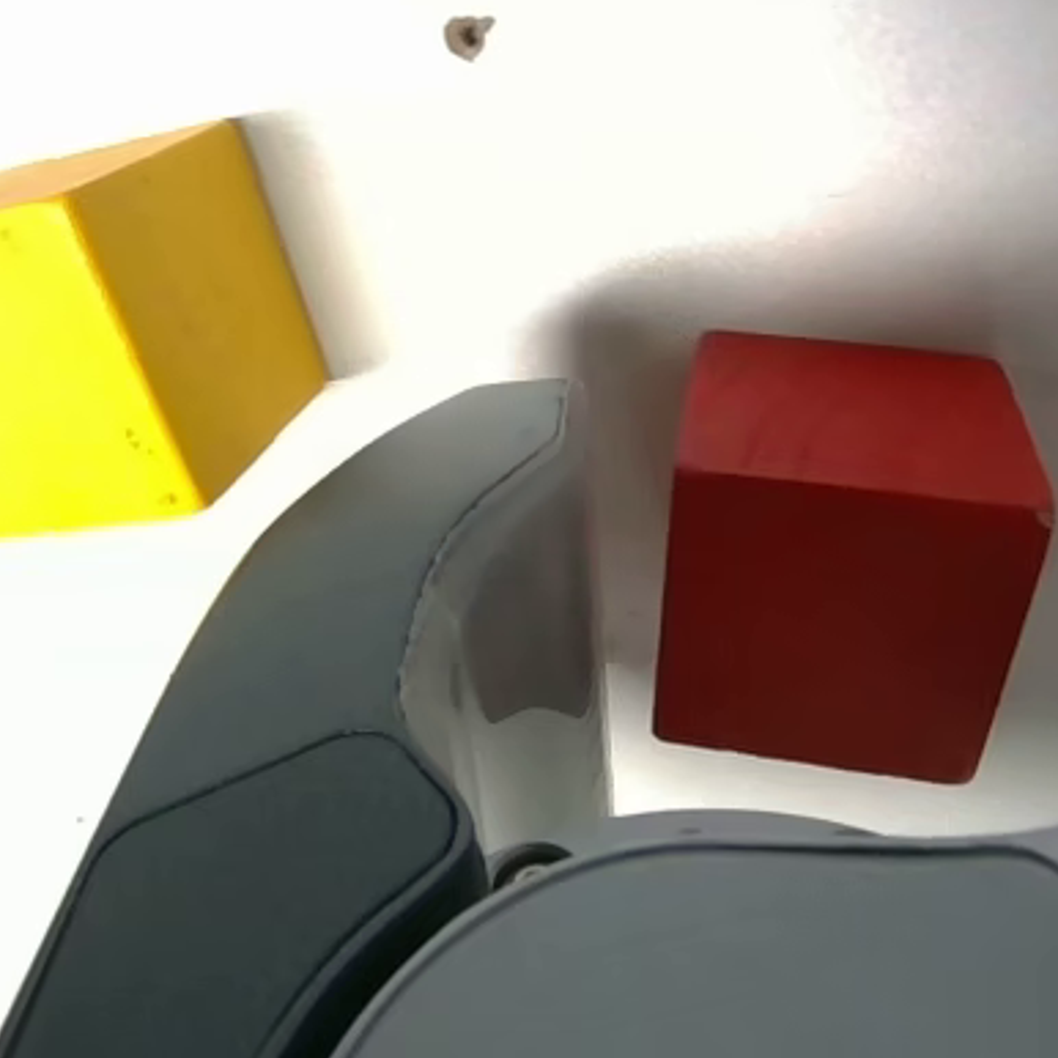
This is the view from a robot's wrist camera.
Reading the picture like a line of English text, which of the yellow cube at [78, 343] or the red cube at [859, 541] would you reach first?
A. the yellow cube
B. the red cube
A
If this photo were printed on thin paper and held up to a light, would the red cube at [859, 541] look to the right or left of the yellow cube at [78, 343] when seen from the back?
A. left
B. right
A
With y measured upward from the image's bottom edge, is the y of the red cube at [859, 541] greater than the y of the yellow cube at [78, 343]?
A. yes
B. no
B
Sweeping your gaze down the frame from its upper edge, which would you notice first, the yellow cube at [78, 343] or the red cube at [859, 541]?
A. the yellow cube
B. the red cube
A
